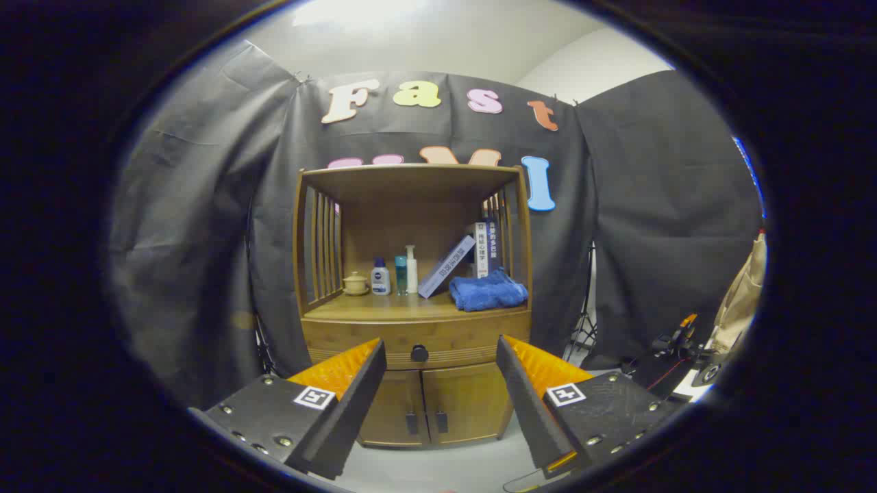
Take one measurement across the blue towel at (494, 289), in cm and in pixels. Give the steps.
Real size ≈ 17.0 cm
Edge pixels: (454, 297), (522, 284)
Apparent size = √((522 − 454)² + (297 − 284)²) = 69 px
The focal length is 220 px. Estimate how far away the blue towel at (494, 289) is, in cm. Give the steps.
Distance from the camera = focal length × real size / apparent size = 220 × 17.0 / 69 = 54.2 cm
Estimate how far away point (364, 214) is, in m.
0.821
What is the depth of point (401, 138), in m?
0.796
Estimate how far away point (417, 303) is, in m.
0.612
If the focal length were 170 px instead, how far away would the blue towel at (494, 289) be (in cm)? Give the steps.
Distance from the camera = focal length × real size / apparent size = 170 × 17.0 / 69 = 41.9 cm
